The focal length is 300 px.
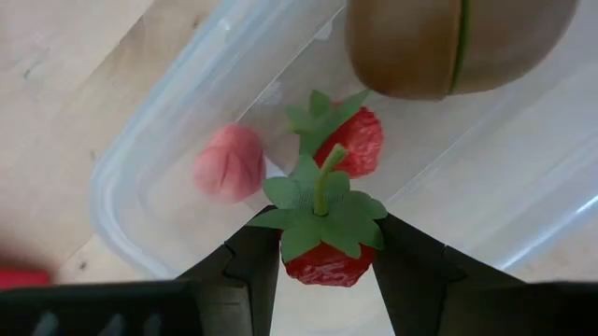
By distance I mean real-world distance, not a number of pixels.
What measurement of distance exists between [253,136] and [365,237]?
6.3cm

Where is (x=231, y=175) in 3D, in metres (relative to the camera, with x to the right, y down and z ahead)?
(-0.026, 0.002, 0.113)

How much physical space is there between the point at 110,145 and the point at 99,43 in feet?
0.14

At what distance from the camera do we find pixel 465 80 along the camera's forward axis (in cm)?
9.0

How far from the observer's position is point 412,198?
14.9cm

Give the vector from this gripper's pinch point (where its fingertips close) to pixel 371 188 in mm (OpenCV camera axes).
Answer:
(24, -11, 36)

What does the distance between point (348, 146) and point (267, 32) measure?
57 mm

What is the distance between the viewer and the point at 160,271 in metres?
0.16

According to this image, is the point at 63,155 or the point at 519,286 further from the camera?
the point at 63,155

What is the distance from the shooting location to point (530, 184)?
0.15 meters

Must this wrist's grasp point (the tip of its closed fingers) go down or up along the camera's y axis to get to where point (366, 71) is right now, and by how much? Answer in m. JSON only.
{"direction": "up", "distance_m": 0.052}

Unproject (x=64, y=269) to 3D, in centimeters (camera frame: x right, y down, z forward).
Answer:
(-12.4, 5.2, 15.7)

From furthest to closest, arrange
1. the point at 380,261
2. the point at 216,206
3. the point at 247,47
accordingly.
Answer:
the point at 216,206 > the point at 247,47 > the point at 380,261

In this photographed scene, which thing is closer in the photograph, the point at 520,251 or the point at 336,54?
the point at 336,54

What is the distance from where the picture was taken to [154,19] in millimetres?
118

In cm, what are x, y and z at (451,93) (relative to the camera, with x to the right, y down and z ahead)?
(4.9, -2.5, 9.8)

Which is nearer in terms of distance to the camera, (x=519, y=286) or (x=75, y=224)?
(x=519, y=286)

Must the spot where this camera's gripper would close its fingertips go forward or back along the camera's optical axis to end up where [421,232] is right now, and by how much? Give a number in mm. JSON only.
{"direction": "back", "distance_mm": 27}

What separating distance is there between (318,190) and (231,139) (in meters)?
0.04

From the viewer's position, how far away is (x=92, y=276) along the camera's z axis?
0.16 metres

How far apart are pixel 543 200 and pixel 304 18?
14.7cm

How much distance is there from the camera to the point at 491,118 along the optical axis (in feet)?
0.45

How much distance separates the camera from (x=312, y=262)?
8.5cm

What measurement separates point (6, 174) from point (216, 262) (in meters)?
0.14

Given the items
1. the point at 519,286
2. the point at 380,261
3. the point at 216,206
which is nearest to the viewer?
the point at 519,286

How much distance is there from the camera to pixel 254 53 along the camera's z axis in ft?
0.41

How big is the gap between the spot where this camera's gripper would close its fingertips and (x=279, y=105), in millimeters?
56
